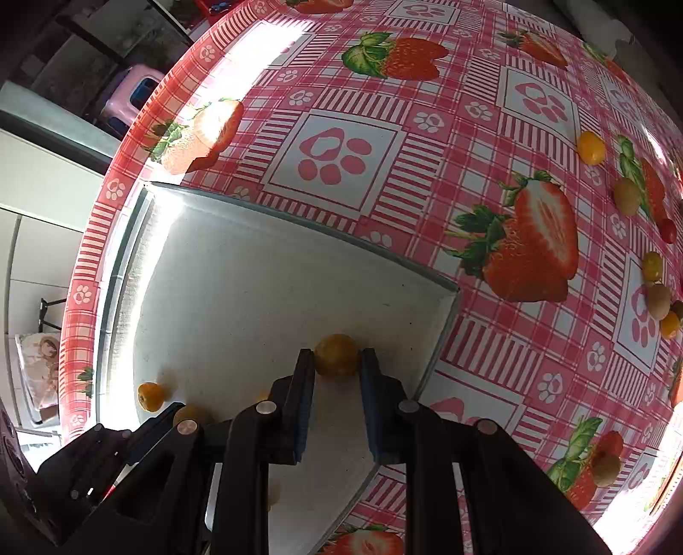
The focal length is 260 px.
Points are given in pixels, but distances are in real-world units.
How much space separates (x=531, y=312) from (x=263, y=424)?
0.443 ft

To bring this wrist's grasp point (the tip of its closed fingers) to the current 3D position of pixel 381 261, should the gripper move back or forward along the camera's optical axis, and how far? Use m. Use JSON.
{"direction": "back", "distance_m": 0.021}

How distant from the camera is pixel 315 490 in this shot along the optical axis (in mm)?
125

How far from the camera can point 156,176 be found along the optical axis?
0.552 feet

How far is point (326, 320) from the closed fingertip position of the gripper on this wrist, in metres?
0.023

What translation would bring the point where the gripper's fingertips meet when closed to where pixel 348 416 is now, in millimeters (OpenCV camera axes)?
(6, 29, -3)

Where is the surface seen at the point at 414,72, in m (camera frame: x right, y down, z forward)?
(0.060, -0.165, 0.139)

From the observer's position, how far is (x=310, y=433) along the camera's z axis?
129 millimetres

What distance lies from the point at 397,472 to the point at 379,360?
69mm

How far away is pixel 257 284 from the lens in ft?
0.476

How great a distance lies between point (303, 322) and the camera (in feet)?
0.447

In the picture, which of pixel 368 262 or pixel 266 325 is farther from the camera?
pixel 266 325

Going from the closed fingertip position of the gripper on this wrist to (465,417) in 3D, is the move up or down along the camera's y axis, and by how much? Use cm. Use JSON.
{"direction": "down", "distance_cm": 3.0}

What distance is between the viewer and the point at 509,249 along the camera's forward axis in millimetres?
117

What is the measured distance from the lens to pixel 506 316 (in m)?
0.114

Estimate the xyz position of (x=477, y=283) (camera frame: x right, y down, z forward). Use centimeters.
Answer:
(7.3, -0.4, 12.0)

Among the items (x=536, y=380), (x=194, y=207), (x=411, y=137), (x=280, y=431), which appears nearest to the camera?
(x=280, y=431)

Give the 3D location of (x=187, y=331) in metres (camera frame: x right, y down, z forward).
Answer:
(-0.098, 0.027, 0.155)

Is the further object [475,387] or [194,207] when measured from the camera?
[194,207]

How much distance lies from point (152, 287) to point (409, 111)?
0.224m

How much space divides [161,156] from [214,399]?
198 mm

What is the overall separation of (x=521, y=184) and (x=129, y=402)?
1.123 ft

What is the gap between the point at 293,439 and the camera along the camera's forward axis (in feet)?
0.220

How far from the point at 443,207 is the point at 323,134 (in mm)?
90

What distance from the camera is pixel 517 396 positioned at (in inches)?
4.24

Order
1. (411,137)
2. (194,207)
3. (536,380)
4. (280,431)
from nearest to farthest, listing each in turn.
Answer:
(280,431) < (536,380) < (411,137) < (194,207)

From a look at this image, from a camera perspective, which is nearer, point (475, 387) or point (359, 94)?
point (475, 387)
